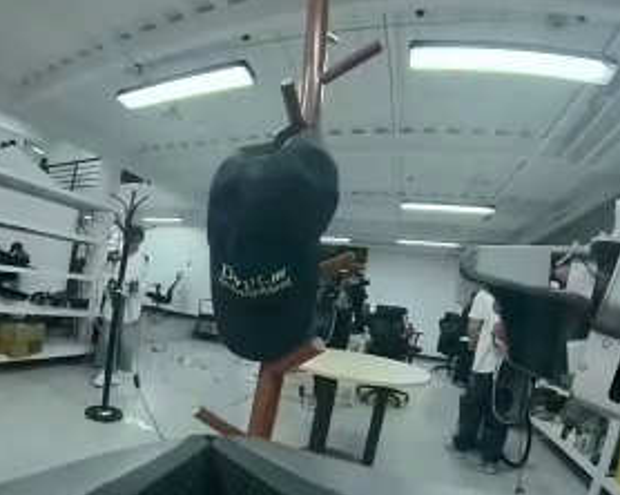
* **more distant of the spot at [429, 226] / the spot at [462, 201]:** The spot at [429, 226]
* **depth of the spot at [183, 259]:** 6.1 metres
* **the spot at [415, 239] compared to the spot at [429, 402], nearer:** The spot at [429, 402]
